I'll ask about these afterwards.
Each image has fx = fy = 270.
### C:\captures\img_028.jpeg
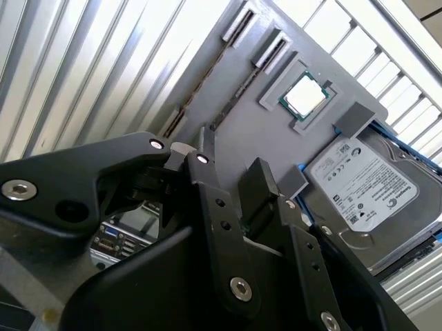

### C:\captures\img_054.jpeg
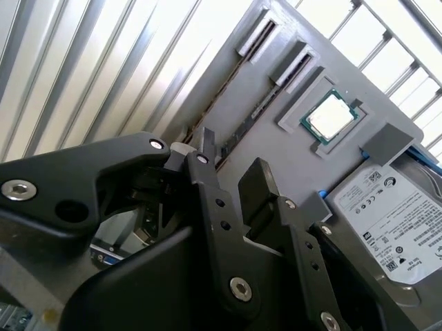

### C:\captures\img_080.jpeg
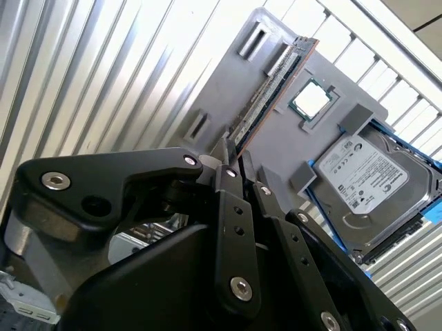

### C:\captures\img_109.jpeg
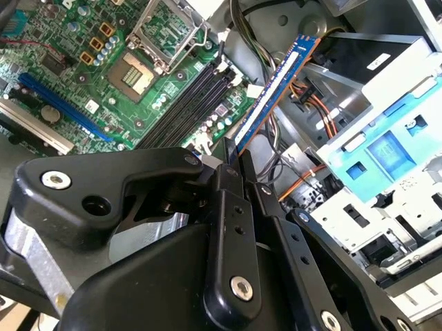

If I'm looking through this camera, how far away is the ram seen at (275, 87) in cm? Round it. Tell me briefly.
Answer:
Around 16 centimeters.
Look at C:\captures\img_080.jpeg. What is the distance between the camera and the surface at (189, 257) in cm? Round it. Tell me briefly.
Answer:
7 centimeters.
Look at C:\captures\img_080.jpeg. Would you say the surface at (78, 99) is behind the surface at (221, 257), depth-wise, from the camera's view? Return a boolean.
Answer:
True
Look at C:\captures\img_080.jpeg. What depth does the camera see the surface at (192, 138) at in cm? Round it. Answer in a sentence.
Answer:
I'd say 32 centimeters.
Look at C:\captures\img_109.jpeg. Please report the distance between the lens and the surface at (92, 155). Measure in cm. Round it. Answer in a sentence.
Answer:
That's 9 centimeters.
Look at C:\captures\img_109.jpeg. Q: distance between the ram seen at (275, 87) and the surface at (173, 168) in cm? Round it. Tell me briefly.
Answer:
Looks like 9 centimeters.
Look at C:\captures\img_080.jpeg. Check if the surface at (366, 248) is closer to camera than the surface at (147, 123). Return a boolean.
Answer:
True
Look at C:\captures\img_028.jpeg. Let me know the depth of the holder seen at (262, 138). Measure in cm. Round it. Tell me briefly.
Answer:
30 centimeters or so.
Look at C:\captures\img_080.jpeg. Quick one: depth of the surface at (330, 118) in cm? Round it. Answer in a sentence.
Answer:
It's about 33 centimeters away.
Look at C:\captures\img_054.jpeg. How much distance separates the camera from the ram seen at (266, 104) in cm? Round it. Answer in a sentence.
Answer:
The ram seen at (266, 104) sits about 22 centimeters away.
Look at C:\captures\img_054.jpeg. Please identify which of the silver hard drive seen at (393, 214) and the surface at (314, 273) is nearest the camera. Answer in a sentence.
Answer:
The surface at (314, 273) is closer.
